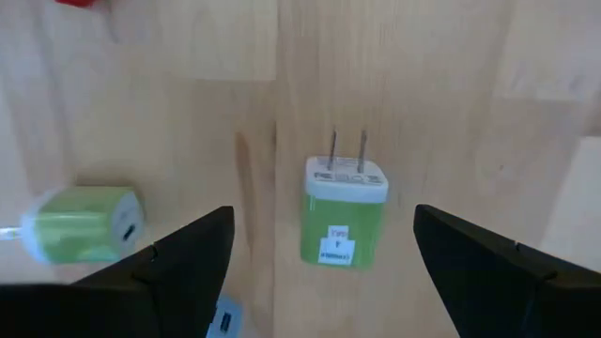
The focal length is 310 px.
- how far should the hand go to the side and up or down to be in front of the green-and-white plug
In cm, please.
- right by 0.6 cm, down by 0.5 cm
- Looking down the gripper's axis, how far ahead of the tips is the green-and-white plug, in cm?
- 0.8 cm
